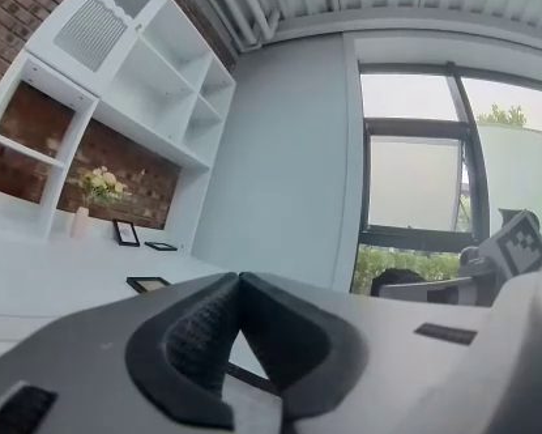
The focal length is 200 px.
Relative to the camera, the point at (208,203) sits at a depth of 4.5 feet.
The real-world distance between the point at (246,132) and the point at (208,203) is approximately 2.0 feet.
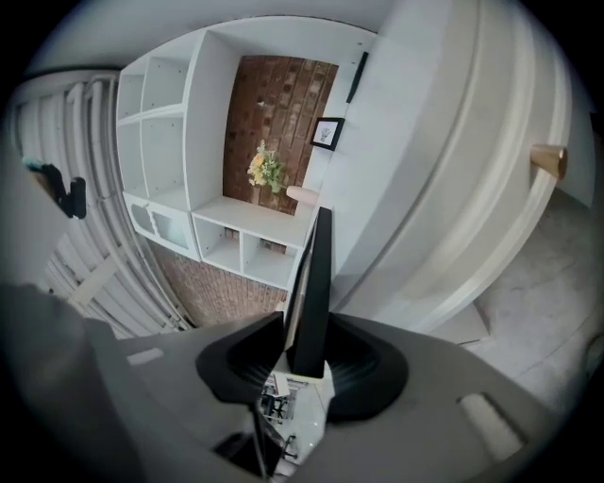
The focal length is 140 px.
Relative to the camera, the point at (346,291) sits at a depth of 0.3 feet.
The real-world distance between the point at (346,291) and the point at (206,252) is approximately 2.6 feet.
